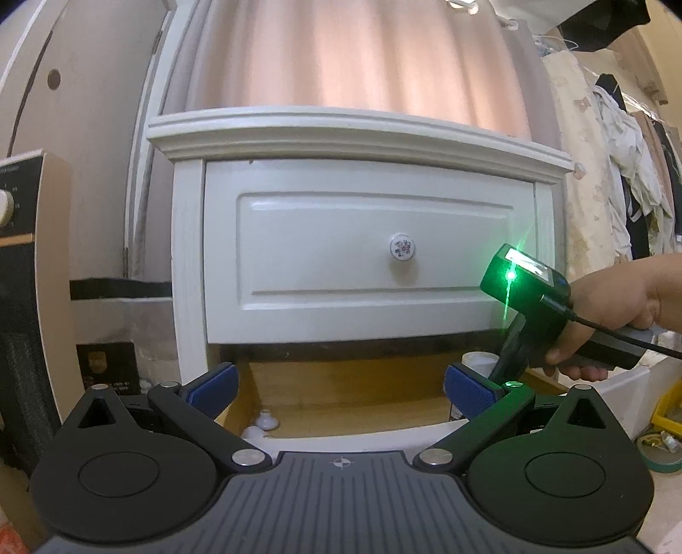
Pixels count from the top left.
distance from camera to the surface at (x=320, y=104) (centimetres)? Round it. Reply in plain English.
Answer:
Somewhere near 77 cm.
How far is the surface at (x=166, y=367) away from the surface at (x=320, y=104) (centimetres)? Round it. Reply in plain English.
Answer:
Estimated: 74 cm.
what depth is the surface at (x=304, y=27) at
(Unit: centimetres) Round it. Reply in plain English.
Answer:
73 cm.
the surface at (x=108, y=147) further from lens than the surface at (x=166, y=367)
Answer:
yes
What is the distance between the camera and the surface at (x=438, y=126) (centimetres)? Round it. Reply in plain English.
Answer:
Its depth is about 29 cm.
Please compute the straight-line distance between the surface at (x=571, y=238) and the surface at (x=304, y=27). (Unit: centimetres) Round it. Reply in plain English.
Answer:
Roughly 106 cm.
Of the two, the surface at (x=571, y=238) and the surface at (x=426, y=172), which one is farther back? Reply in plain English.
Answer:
The surface at (x=571, y=238), by depth.
